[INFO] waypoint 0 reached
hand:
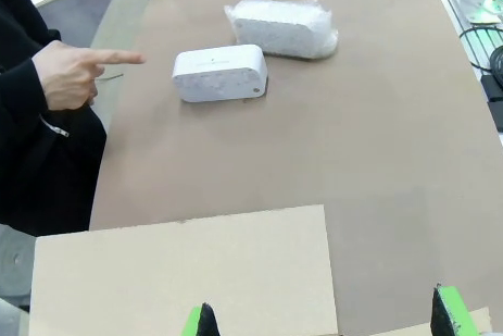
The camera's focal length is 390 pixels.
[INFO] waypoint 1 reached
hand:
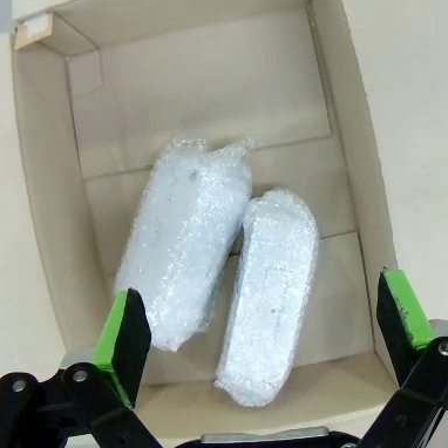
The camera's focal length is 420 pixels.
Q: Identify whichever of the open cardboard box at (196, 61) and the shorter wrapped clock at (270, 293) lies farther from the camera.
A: open cardboard box
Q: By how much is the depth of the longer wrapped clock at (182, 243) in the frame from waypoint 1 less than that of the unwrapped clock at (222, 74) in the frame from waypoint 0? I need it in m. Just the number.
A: 0.225
